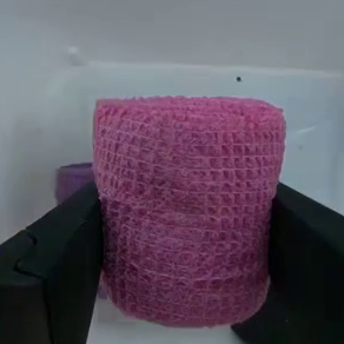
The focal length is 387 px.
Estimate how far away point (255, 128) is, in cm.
8.7
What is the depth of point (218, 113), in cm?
8.8
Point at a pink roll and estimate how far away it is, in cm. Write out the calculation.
Position in the image: (188, 208)
Edges: (184, 327), (190, 98)
Size in pixels = sqrt((190 - 184)**2 + (327 - 98)**2) = 229 px
Physical size ~ 5.4 cm
Depth = focal length * physical size / size in pixels = 387 * 5.4 / 229 = 9.1 cm
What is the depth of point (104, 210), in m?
0.093
